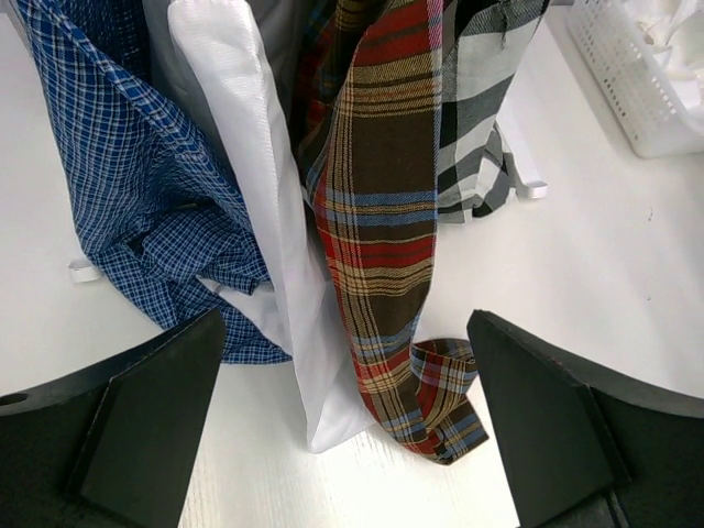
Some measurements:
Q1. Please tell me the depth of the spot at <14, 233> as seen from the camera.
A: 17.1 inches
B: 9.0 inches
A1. A: 17.1 inches

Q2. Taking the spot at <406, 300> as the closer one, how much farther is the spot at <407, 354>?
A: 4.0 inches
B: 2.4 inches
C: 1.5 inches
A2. B: 2.4 inches

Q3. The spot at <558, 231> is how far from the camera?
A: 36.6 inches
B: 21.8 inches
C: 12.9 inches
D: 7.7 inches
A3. B: 21.8 inches

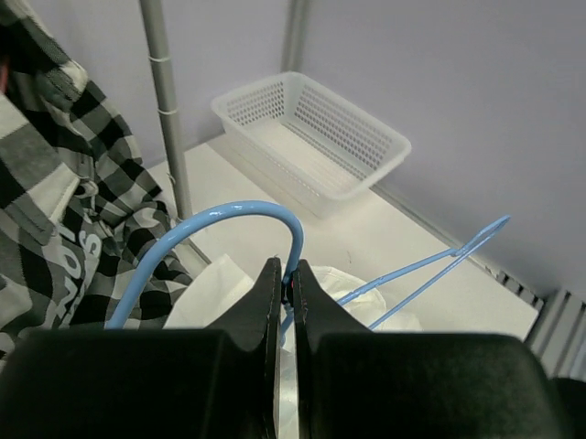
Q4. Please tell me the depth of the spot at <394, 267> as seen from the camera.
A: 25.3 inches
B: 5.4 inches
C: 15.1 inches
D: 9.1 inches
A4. A: 25.3 inches

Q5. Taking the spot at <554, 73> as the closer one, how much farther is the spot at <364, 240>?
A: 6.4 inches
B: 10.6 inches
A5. A: 6.4 inches

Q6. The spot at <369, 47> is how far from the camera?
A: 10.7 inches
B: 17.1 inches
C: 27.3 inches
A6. C: 27.3 inches

